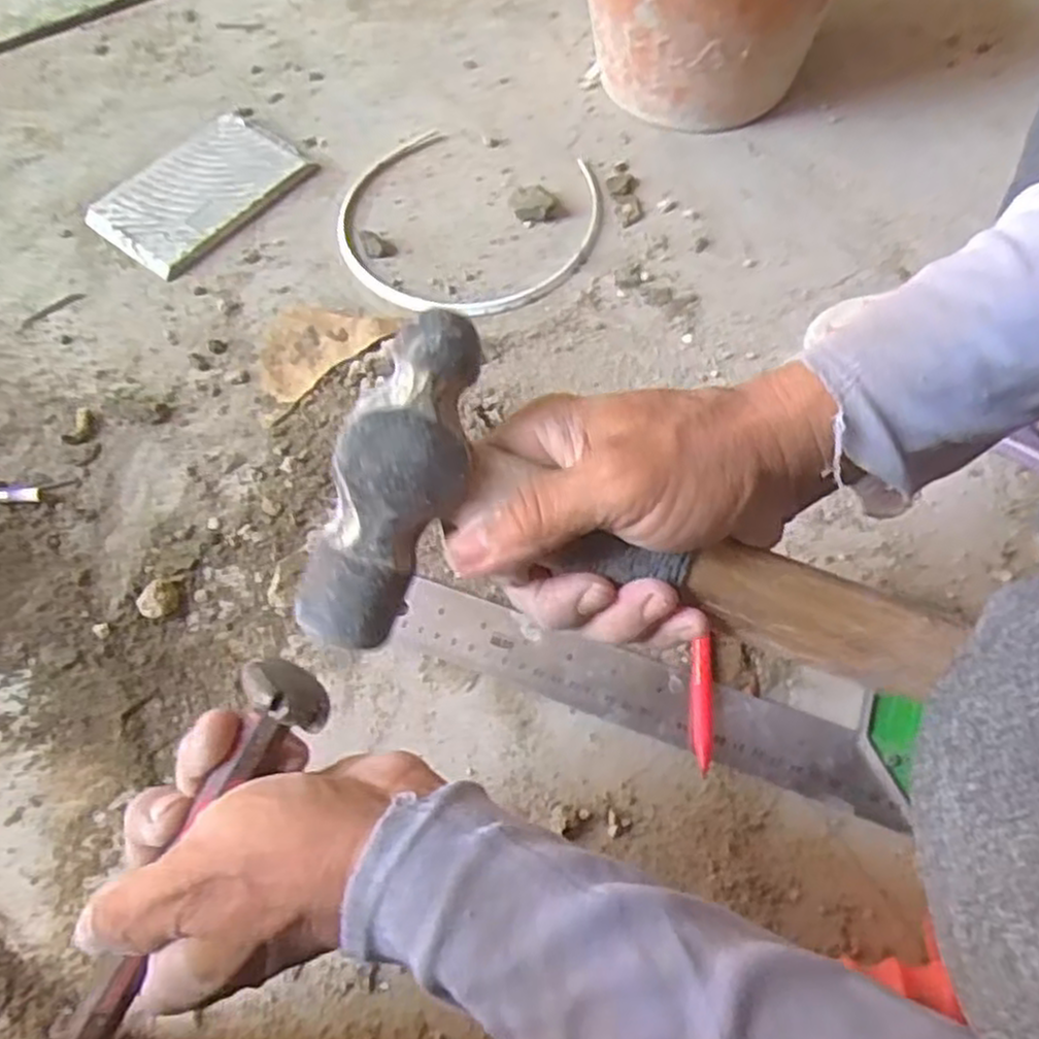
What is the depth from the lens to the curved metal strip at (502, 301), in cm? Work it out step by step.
Edge pixels: (336, 220), (604, 220)
Physical size parallel to the image plane ≈ 20.1 cm
Size in pixels = 604 - 336 = 268 px
Focal length ≈ 810 px
Distance from the camera = focal length · physical size / size in pixels = 810 · 20.1 / 268 = 60.8 cm
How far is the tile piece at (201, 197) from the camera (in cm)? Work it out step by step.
Edge pixels: (118, 250), (272, 132)
Physical size parallel to the image plane ≈ 15.1 cm
Size in pixels = √((272 - 118)² + (250 - 132)²) = 194 px
Distance from the camera = focal length · physical size / size in pixels = 810 · 15.1 / 194 = 63.0 cm
